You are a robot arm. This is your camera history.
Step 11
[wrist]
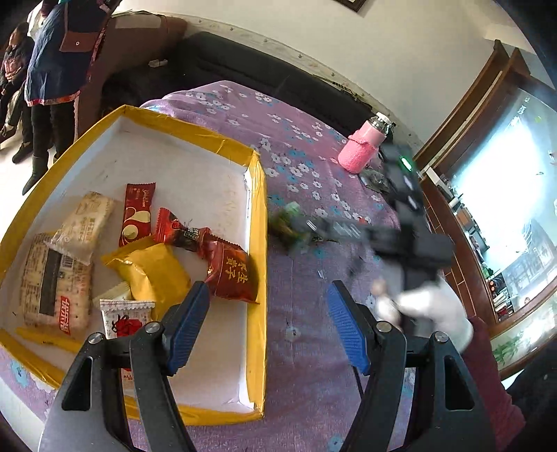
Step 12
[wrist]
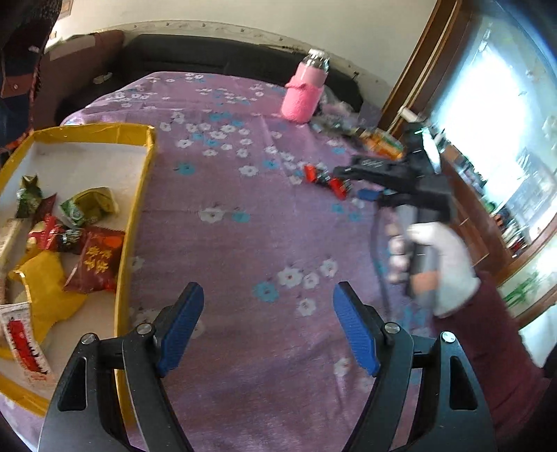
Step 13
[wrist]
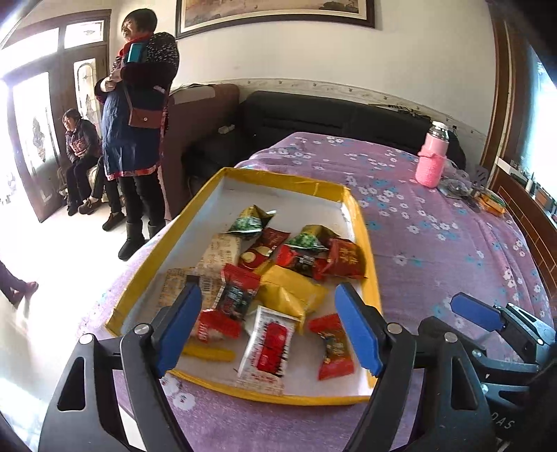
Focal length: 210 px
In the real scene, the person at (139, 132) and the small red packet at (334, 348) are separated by 104.5 centimetres, point to point.
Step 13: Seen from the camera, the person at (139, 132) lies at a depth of 78.0 centimetres.
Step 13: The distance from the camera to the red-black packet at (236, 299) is 17.3 centimetres.
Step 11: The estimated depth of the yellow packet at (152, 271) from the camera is 13.9 centimetres.
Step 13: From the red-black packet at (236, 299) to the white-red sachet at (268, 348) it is 4.9 centimetres.
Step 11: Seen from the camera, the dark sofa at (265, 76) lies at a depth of 121.1 centimetres.
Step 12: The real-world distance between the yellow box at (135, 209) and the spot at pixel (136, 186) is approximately 7.6 centimetres.
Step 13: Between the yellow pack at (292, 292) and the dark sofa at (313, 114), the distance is 154.6 centimetres.
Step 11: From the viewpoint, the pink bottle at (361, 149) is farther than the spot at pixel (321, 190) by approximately 8.7 centimetres.
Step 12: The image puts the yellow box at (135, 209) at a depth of 15.1 centimetres.
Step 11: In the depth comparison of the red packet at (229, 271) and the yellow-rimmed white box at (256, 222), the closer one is the red packet.
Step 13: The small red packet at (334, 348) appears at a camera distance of 15.8 centimetres.
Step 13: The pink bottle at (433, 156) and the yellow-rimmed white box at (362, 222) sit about 37.8 centimetres from each other.
